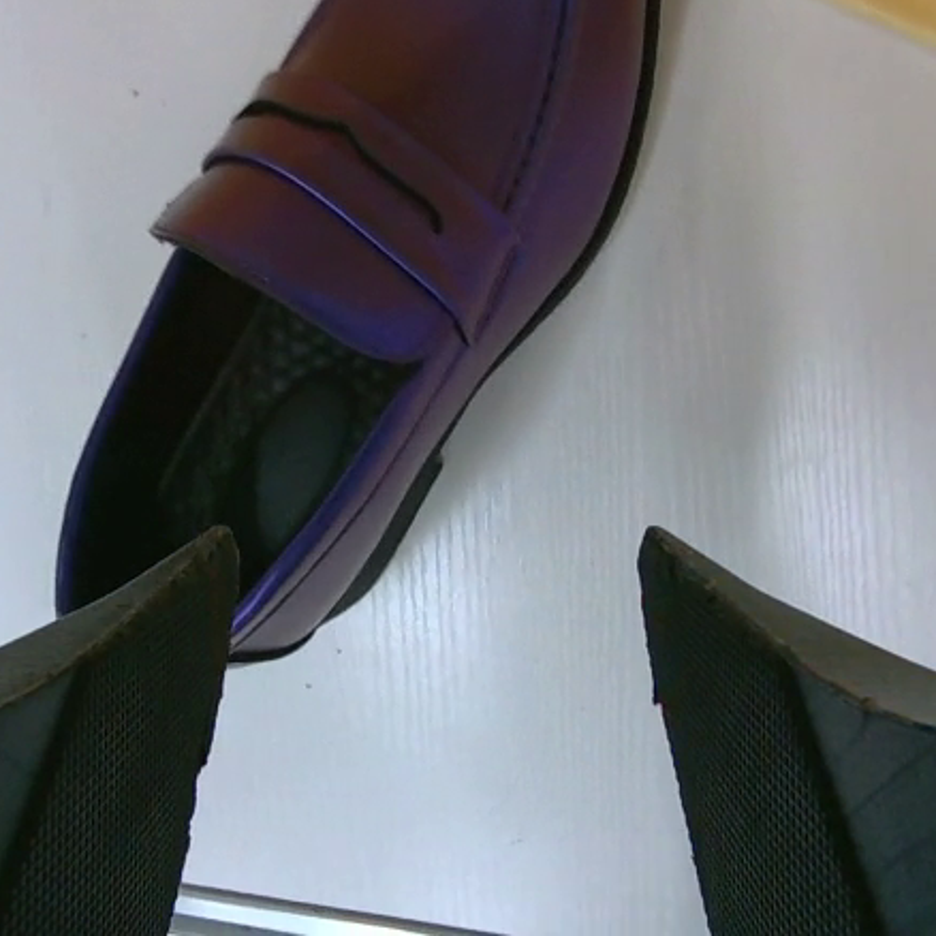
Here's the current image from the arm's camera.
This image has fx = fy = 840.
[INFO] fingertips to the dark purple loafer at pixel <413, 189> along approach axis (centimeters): 10
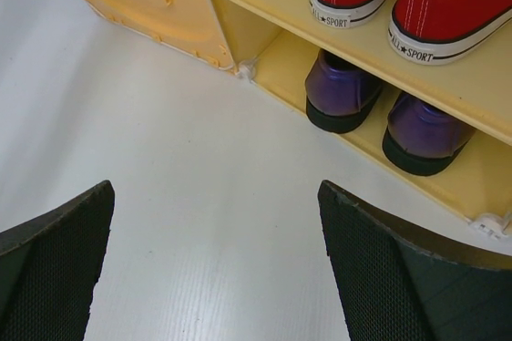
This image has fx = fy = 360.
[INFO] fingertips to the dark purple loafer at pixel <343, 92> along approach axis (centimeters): 20
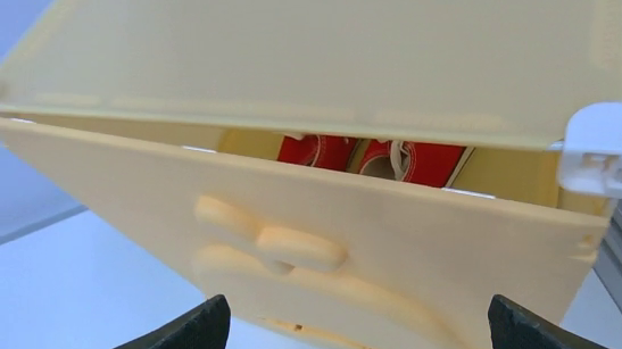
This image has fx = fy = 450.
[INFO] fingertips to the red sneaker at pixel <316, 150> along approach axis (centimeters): 22
